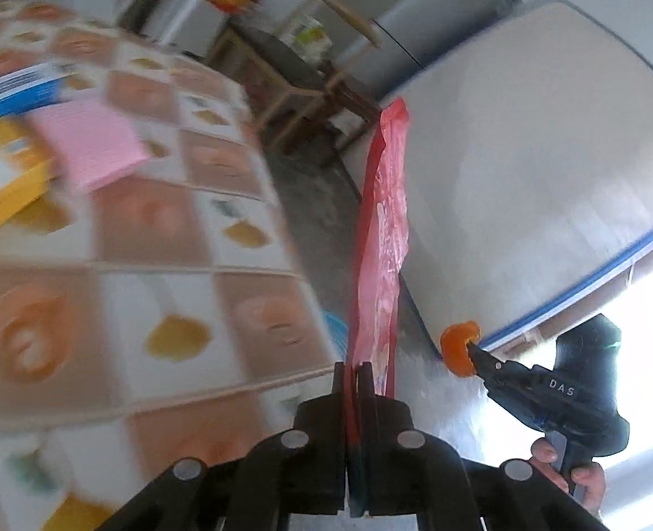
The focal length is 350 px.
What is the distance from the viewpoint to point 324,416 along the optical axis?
0.280ft

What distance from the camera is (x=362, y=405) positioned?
0.088 metres

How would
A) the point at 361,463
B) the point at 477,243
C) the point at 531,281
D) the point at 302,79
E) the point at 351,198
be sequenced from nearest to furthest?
the point at 361,463, the point at 302,79, the point at 531,281, the point at 477,243, the point at 351,198

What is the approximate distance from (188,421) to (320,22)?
7.773 feet

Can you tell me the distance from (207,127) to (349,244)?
120.3cm

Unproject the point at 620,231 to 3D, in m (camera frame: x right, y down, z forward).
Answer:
(1.240, -0.176, 1.077)

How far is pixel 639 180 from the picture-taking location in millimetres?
1021

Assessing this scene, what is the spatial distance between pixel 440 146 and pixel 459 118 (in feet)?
0.647

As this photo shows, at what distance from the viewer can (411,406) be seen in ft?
3.885

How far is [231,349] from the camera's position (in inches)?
9.51

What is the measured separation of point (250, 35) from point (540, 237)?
1461 mm

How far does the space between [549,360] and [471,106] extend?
5.880ft

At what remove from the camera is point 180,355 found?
0.688 feet

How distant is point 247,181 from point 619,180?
1.567 metres

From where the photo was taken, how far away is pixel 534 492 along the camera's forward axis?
0.162ft

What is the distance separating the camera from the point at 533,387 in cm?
21.4

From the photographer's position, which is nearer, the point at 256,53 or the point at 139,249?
the point at 139,249

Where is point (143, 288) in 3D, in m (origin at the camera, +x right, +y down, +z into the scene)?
(-0.129, 0.014, 0.219)

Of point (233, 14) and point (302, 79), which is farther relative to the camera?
point (233, 14)

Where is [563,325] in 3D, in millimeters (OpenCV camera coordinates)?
(1690, 406, 2035)

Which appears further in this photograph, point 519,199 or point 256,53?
point 519,199

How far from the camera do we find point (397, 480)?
2.52 inches

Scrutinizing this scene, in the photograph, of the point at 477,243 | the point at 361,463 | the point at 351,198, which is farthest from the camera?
the point at 351,198
